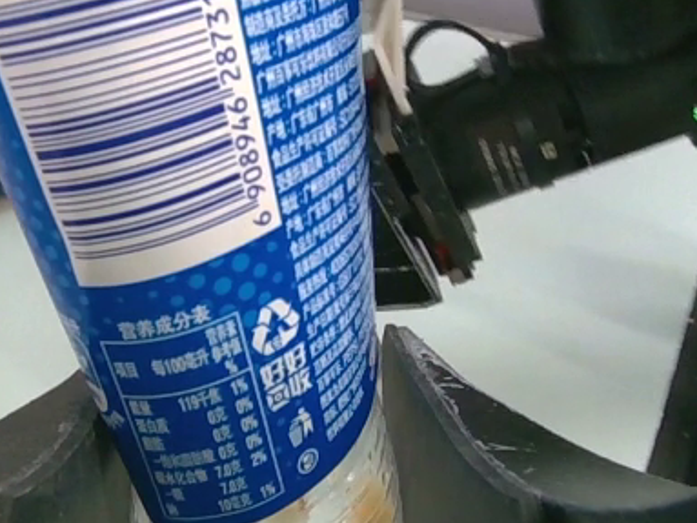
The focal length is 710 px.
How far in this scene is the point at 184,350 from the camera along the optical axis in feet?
0.290

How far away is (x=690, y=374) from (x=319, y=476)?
51.0 cm

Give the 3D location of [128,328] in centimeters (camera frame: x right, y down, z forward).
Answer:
(-2.7, 0.8, 8.6)

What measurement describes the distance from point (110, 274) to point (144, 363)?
0.53 inches

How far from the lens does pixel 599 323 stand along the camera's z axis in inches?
21.32

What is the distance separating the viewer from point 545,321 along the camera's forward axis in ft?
1.787

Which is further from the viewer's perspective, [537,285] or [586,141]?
[537,285]

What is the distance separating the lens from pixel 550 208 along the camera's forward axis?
0.602m

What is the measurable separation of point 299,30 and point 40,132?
0.031 m

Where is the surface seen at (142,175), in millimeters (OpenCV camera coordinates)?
(-23, -9, 77)

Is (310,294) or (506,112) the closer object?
(310,294)

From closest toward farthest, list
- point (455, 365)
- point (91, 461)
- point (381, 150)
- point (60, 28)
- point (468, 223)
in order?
point (60, 28), point (91, 461), point (381, 150), point (468, 223), point (455, 365)

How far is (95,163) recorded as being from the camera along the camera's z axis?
0.246 ft

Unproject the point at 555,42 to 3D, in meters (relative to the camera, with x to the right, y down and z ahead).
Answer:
(0.072, -0.077, 0.256)

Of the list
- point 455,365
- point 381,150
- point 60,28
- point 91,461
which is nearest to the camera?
point 60,28

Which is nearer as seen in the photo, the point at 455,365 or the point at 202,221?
the point at 202,221

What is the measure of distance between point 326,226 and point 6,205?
25.14 inches

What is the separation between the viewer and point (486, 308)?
21.77 inches

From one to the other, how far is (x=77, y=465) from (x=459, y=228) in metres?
0.240

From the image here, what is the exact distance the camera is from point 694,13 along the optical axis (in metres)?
0.249

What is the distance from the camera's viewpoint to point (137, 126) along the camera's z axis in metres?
0.074

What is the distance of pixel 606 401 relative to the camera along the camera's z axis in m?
0.507
